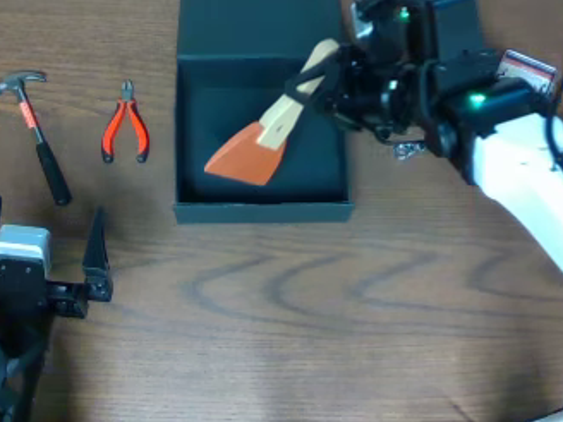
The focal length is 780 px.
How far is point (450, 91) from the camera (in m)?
0.64
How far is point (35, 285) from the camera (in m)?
0.69
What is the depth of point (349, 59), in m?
0.71
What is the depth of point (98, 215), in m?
0.74
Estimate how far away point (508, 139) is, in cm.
56.8
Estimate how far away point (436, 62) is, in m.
0.65
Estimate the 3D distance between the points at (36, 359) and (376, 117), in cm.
36.9
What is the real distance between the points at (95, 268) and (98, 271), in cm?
0.5
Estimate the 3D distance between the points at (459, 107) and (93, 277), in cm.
35.2
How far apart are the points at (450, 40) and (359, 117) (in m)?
0.13
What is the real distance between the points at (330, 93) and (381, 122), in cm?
5.7
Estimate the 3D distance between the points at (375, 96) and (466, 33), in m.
0.11
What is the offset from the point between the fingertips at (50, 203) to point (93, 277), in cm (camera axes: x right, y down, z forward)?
5.1, 6.4, -4.6
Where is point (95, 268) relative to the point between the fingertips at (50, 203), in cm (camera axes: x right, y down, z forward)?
5.5, 5.5, -5.8
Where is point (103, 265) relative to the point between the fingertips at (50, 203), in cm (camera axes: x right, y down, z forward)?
6.2, 5.2, -5.4
